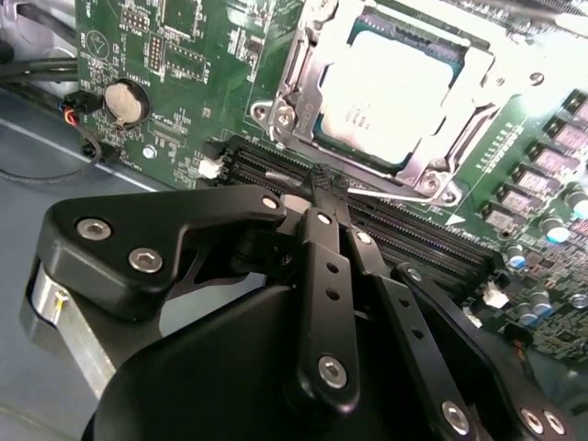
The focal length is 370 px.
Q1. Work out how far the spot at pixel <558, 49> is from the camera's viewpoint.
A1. About 124 millimetres.

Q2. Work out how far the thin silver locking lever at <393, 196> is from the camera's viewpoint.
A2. About 169 millimetres.

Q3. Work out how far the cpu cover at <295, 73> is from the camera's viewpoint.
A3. About 148 millimetres.

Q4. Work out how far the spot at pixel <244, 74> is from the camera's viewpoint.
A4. About 160 millimetres.

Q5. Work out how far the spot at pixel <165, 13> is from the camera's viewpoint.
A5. About 154 millimetres.

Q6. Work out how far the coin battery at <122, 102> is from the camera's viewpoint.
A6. About 177 millimetres.

